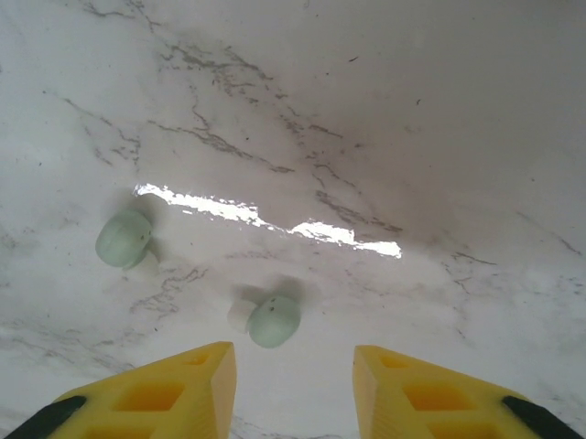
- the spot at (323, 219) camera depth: 117mm.
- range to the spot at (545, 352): 127mm.
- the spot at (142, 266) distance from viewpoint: 132mm.
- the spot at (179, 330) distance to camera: 151mm.
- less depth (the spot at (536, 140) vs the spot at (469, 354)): The spot at (536, 140).
